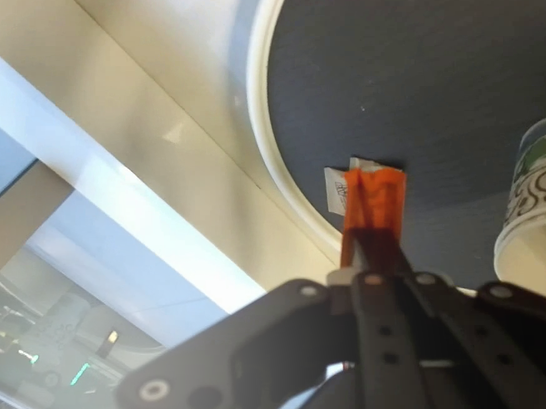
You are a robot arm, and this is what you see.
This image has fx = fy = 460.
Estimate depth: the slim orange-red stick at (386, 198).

It's about 159 millimeters away.

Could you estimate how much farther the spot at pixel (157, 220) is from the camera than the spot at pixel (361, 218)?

316 millimeters, approximately.

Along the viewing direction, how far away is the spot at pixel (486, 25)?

The depth is 306 millimeters.

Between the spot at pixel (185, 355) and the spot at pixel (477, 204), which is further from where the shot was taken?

The spot at pixel (477, 204), it's more distant.

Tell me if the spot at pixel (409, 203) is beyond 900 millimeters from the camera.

no

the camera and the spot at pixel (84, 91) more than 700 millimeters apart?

no

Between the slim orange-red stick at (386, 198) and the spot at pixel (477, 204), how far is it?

That's roughly 293 millimeters.

